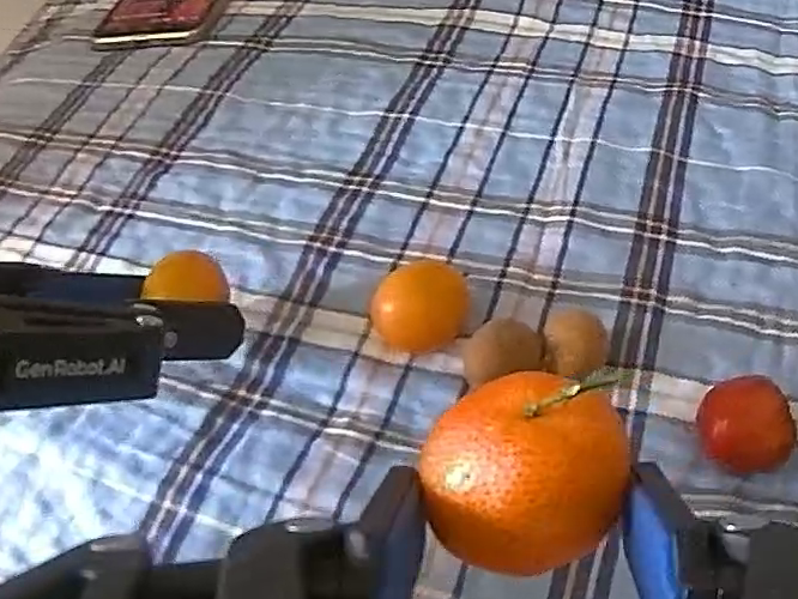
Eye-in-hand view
If a torch held at the camera lights two identical objects, which ends up lit more strongly, the red fruit seen at <745, 422> or the orange seen at <526, 465>?
1) the orange
2) the red fruit

1

Which side edge, left or right, would the red fruit seen at <745, 422> leave the frame through if it took the longest horizontal path out?
1) right
2) left

2

Horizontally speaking, is the orange seen at <526, 465> between the red fruit seen at <745, 422> and the right edge of the image?
1) no
2) yes

1

